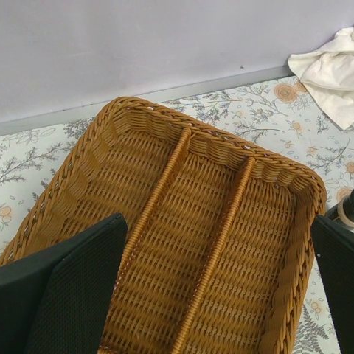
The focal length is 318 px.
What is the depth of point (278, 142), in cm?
48.6
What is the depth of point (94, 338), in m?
0.112
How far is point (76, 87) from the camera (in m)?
0.432
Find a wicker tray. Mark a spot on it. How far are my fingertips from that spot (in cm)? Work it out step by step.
Where the fingertips would meet: pixel (219, 220), depth ≈ 14.9 cm
Wicker tray: pixel (293, 243), depth ≈ 39.4 cm
Ahead = object depth - fingertip depth = 39.4 - 14.9 = 24.5 cm
Right of the fingertips ≈ 8.9 cm
Down from the fingertips ≈ 6.0 cm
Total distance = √(ahead² + right² + down²) = √(24.5² + 8.9² + 6.0²) = 26.7 cm
